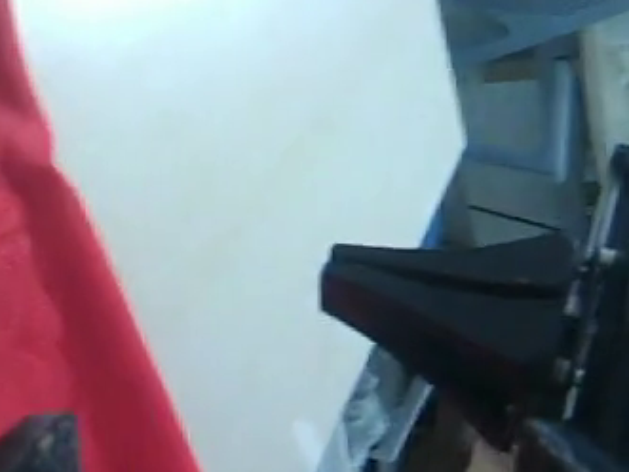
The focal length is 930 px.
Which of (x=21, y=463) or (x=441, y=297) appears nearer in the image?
(x=21, y=463)

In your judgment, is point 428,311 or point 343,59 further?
point 343,59

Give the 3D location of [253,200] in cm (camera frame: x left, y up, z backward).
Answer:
(3.1, 1.8, -47.0)

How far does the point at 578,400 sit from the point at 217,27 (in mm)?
271

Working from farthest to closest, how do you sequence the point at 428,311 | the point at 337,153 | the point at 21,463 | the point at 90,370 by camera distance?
the point at 337,153, the point at 90,370, the point at 428,311, the point at 21,463

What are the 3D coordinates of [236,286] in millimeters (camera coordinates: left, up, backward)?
(38, -25, -455)

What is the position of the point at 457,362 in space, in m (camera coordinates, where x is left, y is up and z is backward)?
(-0.038, -0.034, -0.251)

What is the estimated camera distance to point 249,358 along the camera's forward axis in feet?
1.530

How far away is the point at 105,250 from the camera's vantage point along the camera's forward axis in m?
0.363

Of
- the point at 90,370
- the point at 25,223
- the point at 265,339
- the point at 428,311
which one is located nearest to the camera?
the point at 428,311

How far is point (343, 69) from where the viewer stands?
0.572 m

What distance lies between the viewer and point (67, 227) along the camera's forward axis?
0.340 meters

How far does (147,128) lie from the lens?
389 millimetres

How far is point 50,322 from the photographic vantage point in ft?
1.099

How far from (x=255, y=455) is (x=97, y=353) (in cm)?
14.8

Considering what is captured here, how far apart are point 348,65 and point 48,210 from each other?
0.291m

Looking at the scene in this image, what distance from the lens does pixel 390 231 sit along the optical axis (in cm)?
64.2

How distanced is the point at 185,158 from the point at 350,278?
0.170m

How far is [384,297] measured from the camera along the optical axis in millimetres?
259

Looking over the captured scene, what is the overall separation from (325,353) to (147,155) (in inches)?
7.97

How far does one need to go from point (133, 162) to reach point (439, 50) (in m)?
0.422

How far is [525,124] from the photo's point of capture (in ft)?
6.458

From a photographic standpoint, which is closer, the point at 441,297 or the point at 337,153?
the point at 441,297
